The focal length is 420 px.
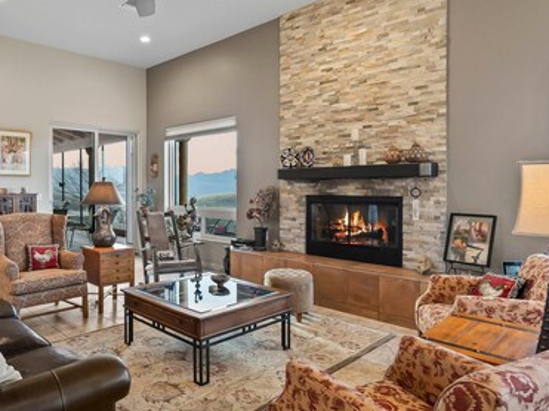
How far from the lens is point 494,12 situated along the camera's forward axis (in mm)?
4099

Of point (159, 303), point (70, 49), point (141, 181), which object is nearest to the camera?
point (159, 303)

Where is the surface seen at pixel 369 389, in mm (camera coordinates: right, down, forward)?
(394, 807, 2005)

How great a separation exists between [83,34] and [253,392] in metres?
5.26

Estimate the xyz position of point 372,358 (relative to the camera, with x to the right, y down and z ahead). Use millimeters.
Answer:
(699, 1148, 3425)

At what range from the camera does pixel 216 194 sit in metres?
6.52

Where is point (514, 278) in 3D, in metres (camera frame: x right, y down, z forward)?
(1.75, 0.53, 3.55)

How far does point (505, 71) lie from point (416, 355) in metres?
3.15

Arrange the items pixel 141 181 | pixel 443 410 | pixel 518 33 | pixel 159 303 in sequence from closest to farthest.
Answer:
pixel 443 410, pixel 159 303, pixel 518 33, pixel 141 181

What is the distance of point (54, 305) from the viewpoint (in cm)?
428

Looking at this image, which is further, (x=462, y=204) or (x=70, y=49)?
(x=70, y=49)

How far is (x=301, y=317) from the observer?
13.6 ft

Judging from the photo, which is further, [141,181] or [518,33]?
[141,181]

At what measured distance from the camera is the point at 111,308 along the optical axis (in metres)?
4.25

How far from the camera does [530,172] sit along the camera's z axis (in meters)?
1.84

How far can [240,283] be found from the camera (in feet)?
12.3

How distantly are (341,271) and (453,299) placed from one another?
4.42 feet

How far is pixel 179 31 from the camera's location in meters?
5.70

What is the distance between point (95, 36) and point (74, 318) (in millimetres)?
4021

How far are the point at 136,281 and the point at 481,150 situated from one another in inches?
171

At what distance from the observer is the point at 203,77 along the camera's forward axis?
255 inches

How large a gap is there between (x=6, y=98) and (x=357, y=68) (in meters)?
4.84

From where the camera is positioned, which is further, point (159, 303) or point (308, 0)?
point (308, 0)
